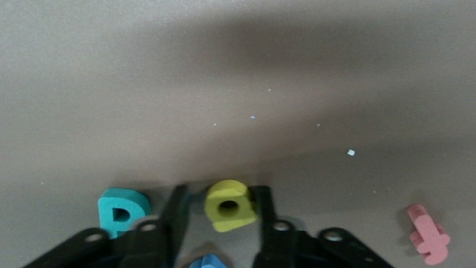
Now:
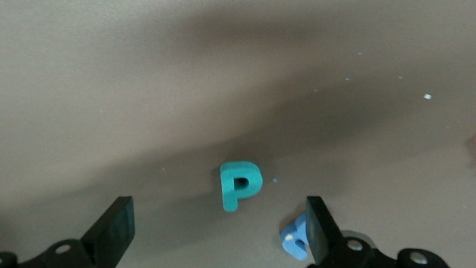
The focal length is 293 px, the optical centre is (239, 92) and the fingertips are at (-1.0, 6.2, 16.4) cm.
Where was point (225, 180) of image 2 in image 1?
[103, 208]
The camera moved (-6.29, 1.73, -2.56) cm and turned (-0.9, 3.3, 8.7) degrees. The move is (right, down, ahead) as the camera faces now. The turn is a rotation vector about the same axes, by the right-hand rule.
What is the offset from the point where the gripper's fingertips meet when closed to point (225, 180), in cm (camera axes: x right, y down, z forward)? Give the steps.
Match in image 1: (103, 208)
Lens distortion: small
Corrected for the turn = (103, 208) rotated by (0.9, -3.3, -8.7) degrees = (102, 227)
Disparity in x = 102 - 225 = -123 px
Pixels from centre = 102 - 239 = -137 px
Depth = (focal length · move right - pixels from centre · move ahead) / disparity = (293 · (-6.29) - (-137) · (-2.56)) / (-123) = (-1842.97 - 350.72) / (-123) = -2193.69 / (-123) = 17.8 cm
Right of the camera = (x - centre x) · depth / focal length = (225 - 239) · 17.8 / 293 = -0.9 cm
Down from the camera = (y - centre y) · depth / focal length = (180 - 92) · 17.8 / 293 = 5.3 cm
Offset = (right, down, depth) - fingertips = (-0.9, 5.3, 17.8) - (-1.0, 6.2, 16.4) = (0.1, -0.9, 1.4) cm
Is that point where the fingertips would close? maybe
